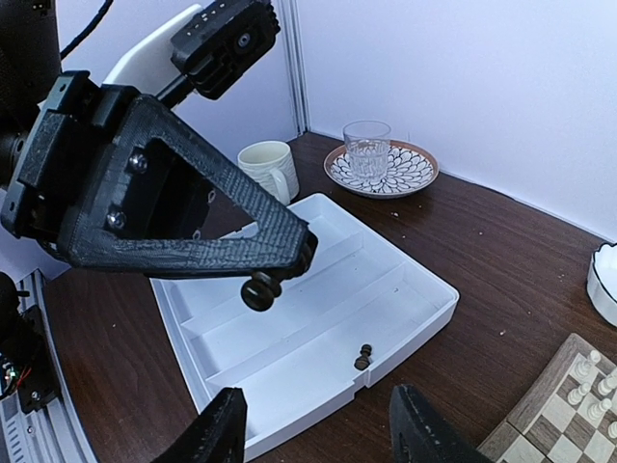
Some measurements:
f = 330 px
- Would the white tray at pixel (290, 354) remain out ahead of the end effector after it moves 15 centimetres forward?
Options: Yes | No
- Yes
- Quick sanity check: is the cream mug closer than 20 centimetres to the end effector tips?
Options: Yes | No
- No
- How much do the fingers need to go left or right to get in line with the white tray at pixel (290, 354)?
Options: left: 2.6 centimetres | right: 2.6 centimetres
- left: 2.6 centimetres
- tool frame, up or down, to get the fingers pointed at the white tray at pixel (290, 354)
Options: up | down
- down
